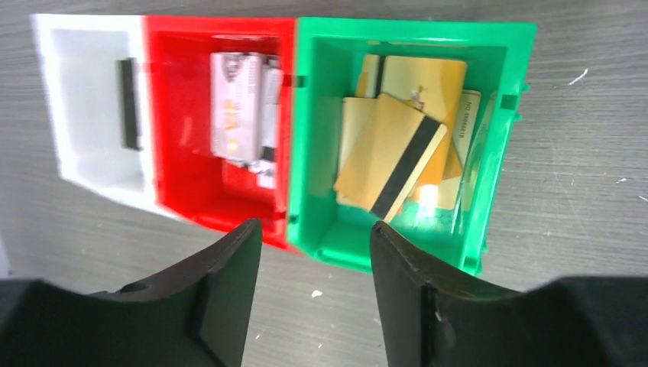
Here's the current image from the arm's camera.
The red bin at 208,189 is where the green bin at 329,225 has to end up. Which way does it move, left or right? left
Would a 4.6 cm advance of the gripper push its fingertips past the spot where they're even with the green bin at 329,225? no
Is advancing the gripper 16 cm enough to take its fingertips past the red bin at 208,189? yes
